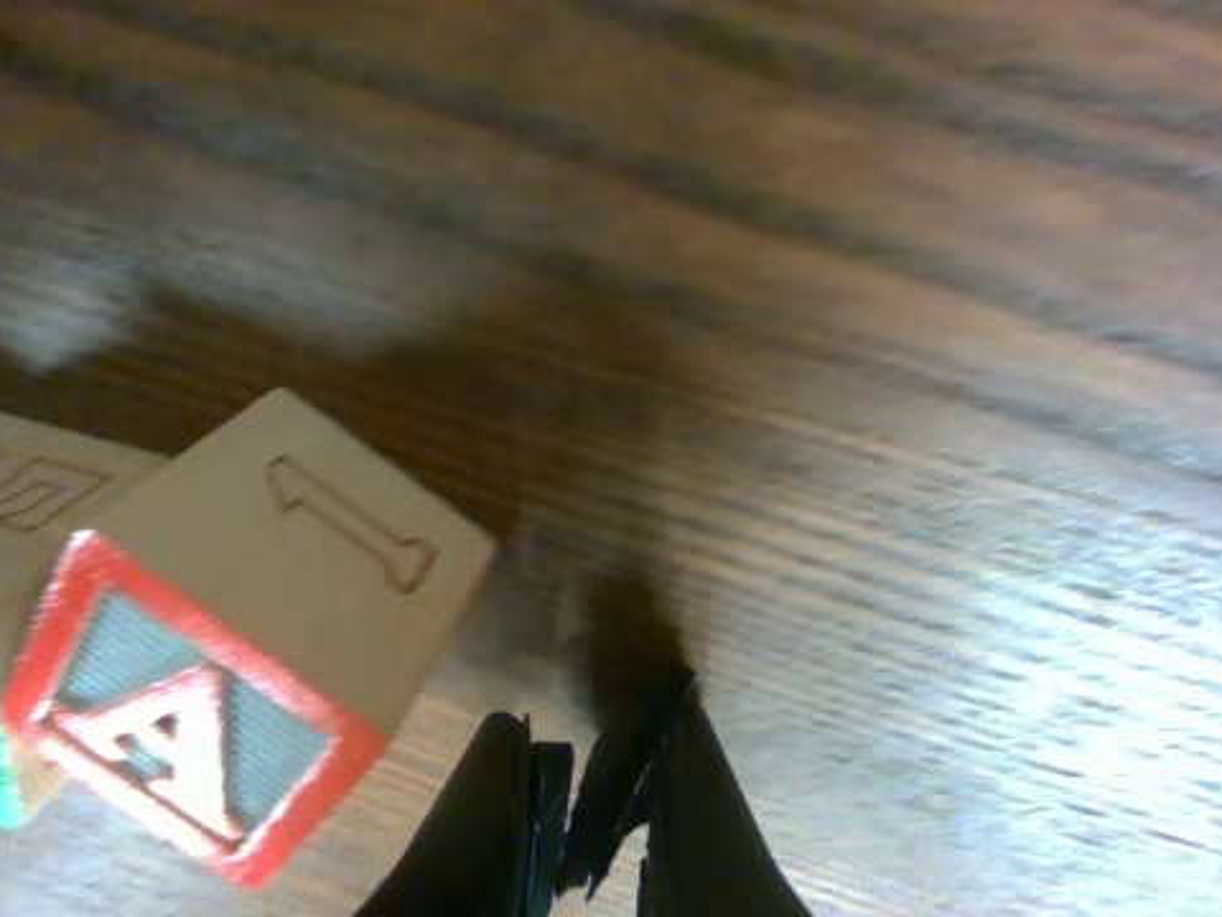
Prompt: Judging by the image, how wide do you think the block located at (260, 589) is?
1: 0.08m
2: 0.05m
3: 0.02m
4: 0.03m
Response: 4

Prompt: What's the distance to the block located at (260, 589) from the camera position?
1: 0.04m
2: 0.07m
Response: 2

